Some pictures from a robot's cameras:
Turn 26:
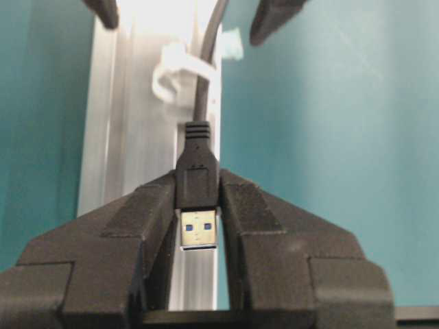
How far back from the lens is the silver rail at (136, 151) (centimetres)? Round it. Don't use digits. twenty centimetres
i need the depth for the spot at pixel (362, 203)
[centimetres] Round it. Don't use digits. twenty-one centimetres
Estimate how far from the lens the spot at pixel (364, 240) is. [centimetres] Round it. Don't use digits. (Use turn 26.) twenty centimetres
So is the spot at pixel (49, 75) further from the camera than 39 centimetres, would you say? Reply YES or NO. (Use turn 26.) NO
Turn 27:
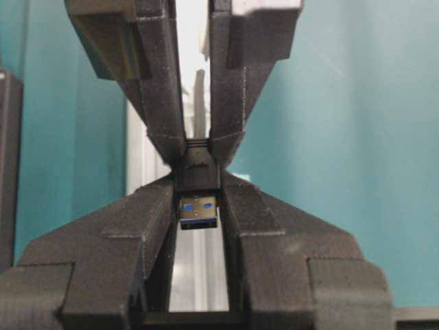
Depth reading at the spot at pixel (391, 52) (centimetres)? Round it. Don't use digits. thirty-one centimetres
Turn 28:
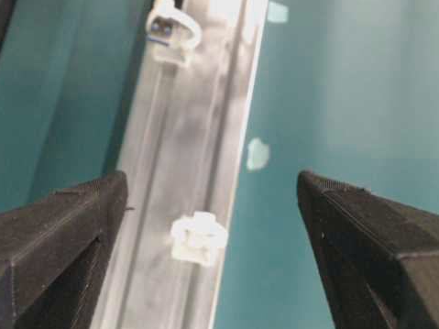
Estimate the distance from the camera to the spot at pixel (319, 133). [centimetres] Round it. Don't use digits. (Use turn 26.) twenty-two centimetres
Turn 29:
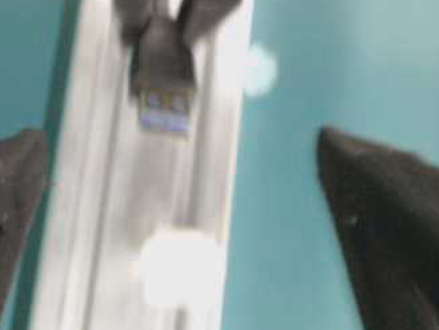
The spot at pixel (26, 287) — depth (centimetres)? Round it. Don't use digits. thirty centimetres
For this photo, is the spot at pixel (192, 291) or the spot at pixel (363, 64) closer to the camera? the spot at pixel (192, 291)
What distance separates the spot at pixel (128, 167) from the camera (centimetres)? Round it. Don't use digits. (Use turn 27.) twenty-eight centimetres
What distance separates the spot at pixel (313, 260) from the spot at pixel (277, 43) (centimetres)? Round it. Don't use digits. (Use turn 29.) eight centimetres
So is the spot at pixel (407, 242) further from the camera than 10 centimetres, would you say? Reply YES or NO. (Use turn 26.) YES
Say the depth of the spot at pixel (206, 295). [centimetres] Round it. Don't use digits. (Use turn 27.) twenty-five centimetres
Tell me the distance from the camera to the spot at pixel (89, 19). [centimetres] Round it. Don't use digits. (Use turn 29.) thirty centimetres
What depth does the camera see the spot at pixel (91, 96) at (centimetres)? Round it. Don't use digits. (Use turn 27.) thirty-one centimetres
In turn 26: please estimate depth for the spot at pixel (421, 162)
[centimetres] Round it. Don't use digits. twenty-one centimetres
